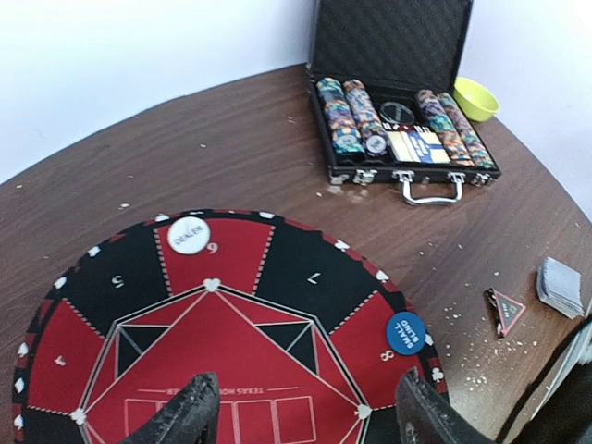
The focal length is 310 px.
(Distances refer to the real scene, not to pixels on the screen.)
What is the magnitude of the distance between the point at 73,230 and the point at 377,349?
39.0cm

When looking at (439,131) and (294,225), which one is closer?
(294,225)

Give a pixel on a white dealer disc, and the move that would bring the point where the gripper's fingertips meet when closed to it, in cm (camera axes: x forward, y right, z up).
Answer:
(189, 235), offset (24.3, -13.2, 4.8)

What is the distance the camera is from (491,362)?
0.31 metres

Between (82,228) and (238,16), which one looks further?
(238,16)

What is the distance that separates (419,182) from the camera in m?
0.43

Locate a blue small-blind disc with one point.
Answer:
(406, 333)

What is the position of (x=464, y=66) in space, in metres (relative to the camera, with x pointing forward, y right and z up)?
(0.649, 0.408, 0.422)

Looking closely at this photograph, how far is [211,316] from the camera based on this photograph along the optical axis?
29.8 cm

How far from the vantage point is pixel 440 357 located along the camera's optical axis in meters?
0.31

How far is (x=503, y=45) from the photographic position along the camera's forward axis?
1.749 ft

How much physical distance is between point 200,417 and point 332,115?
1.381ft

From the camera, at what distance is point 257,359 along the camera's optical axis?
0.28 metres

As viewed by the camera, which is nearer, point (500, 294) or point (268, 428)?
point (268, 428)

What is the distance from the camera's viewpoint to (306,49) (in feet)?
1.81

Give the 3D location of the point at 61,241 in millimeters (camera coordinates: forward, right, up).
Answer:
(309, -306, -13)

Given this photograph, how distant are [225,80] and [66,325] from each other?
1.513ft

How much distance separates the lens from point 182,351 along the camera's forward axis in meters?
0.28

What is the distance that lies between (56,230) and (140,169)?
0.14 m
